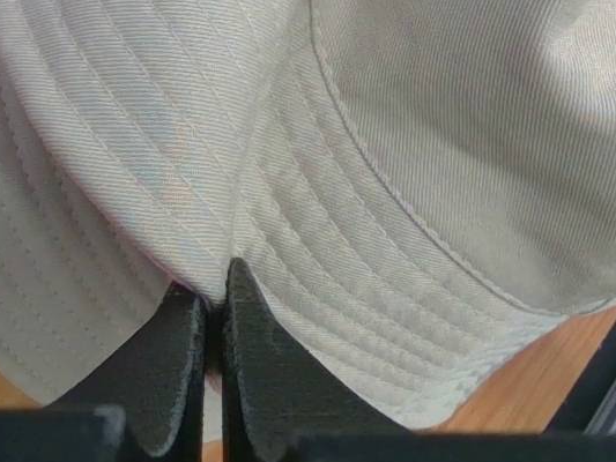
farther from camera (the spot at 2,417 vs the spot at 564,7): the spot at 564,7
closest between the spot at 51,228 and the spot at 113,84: the spot at 113,84
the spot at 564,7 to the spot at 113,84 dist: 3.0 in
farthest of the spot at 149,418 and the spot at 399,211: the spot at 399,211
